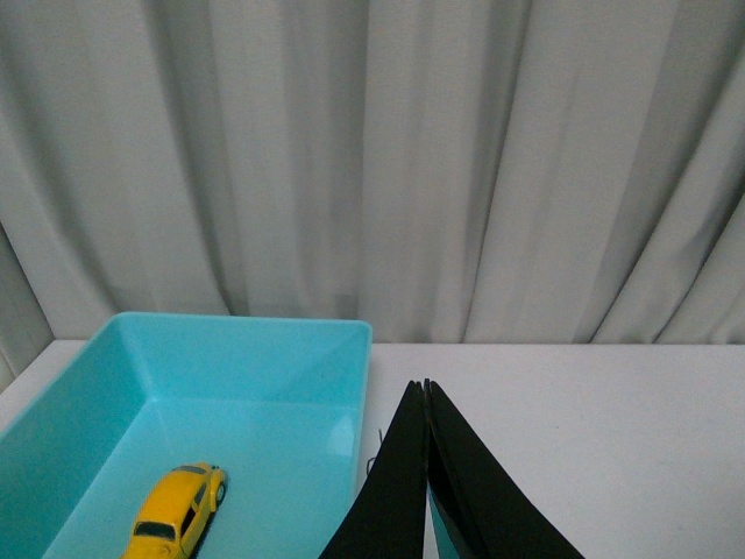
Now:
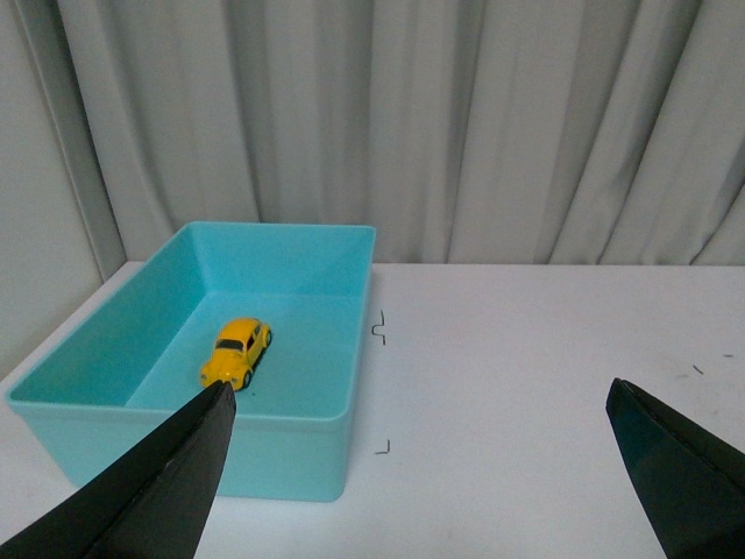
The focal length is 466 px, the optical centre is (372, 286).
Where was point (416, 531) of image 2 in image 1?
out of view
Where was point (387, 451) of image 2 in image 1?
hidden
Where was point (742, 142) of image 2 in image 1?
out of view
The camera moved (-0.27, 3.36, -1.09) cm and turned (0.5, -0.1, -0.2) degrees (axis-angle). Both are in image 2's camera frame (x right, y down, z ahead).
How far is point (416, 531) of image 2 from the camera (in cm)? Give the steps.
Same point in image 1: out of view, so can't triangulate
Depth ≈ 34.2 cm
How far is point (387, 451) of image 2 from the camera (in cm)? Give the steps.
Same point in image 1: hidden, so can't triangulate
Depth ≈ 40.4 cm
